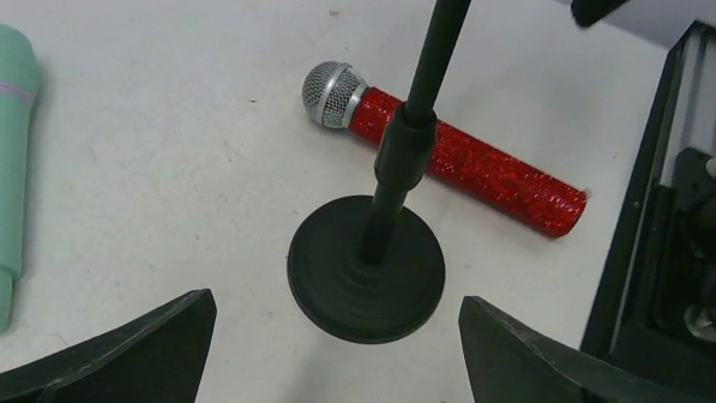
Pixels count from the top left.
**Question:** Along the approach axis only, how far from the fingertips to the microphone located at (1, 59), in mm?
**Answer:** Only counting the approach direction, the microphone located at (1, 59) is forward of the fingertip plane by 231 millimetres.

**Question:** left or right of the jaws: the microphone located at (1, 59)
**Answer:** Relative to the gripper, the microphone located at (1, 59) is on the left.

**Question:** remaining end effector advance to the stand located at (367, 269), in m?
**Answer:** Counting only the direction the gripper points, the stand located at (367, 269) is ahead of the jaw tips by 0.108 metres.

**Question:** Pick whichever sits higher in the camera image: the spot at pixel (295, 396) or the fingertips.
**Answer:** The fingertips are higher in the camera image.

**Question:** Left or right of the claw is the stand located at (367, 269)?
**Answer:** To center on the stand located at (367, 269), the arm must translate right.

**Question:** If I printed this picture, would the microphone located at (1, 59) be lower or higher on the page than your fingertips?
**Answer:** In the picture, the microphone located at (1, 59) appears higher than the fingertips.

